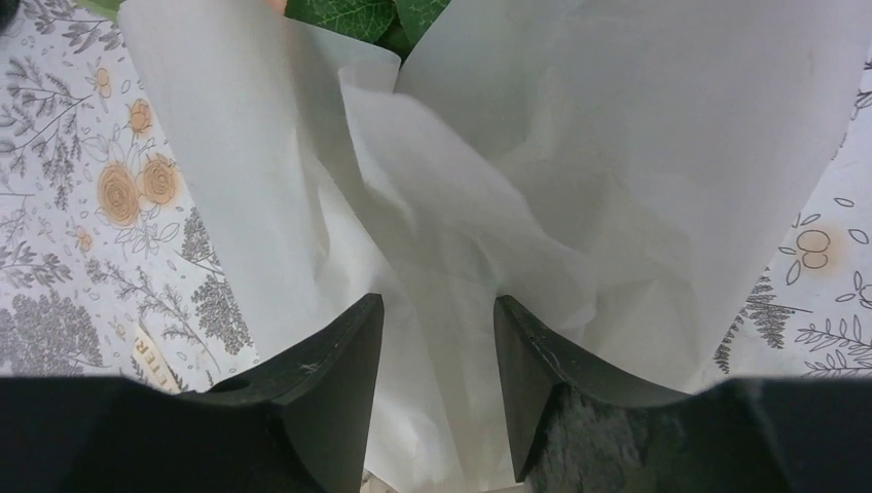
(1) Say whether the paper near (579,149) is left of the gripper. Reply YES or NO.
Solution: NO
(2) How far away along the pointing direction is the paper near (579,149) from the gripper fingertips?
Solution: 4cm in the pointing direction.
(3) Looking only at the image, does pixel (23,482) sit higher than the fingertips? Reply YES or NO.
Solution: NO.
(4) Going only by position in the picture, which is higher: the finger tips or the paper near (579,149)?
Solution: In the picture, the paper near (579,149) appears higher than the finger tips.
